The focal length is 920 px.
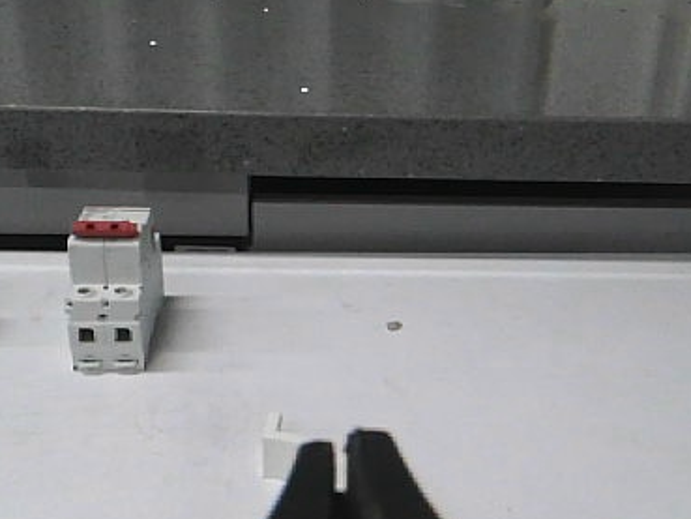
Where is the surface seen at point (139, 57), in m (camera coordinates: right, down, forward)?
(-0.142, -0.140, 0.636)

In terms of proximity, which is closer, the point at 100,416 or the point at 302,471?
the point at 302,471

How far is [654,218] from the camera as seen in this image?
598mm

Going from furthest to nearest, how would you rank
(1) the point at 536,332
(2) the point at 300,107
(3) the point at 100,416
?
(2) the point at 300,107 > (1) the point at 536,332 > (3) the point at 100,416

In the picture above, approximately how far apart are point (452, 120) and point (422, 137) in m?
0.02

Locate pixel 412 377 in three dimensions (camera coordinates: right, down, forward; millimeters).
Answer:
(34, 60, 469)

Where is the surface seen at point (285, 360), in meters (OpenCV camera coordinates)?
(-0.031, 0.053, 0.480)

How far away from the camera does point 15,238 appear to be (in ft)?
1.92

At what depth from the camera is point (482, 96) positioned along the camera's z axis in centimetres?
58.0

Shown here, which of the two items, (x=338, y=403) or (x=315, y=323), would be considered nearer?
(x=338, y=403)

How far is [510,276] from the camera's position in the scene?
57.5cm

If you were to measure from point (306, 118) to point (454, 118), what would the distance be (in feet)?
0.28

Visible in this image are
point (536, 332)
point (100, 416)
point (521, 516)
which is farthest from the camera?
point (536, 332)

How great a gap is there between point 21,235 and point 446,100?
0.28 metres

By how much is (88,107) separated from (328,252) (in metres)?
0.17

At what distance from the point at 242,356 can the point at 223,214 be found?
137 mm

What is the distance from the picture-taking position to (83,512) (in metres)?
0.37

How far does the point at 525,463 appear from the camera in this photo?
411 mm

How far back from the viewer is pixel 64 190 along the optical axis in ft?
1.87

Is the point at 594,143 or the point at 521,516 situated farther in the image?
the point at 594,143

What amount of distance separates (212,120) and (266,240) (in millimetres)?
97

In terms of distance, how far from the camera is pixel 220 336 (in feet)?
1.64

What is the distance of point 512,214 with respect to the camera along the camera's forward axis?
594 millimetres
